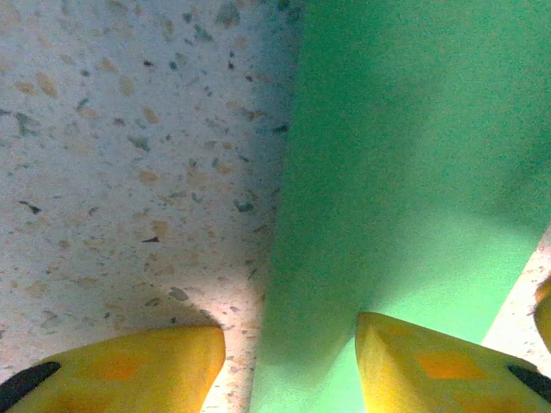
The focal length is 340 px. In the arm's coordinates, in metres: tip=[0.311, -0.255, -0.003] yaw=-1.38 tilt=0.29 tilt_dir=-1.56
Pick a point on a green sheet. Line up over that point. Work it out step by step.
Green sheet: pixel (414, 210)
Spot straight below the gripper: (280, 329)
Offset right in the image: about 0.033 m
Offset up in the image: about 0.034 m
Image right, in the arm's axes = (cos(yaw), sin(yaw)) = (cos(-1.38), sin(-1.38)) = (0.190, -0.982)
Image up, in the arm's axes = (-sin(yaw), cos(yaw)) = (0.982, 0.190)
Move = offset right * image right + offset up * image up = 0.033 * (0.190, -0.982) + 0.034 * (0.982, 0.190) = (0.040, -0.026) m
Target = tip + move = (0.311, -0.255) + (0.040, -0.026) = (0.351, -0.281) m
Length of the move = sqrt(0.040^2 + (-0.026)^2) = 0.048 m
Lined up to begin with (within 0.02 m)? 0.048 >= 0.02, so no
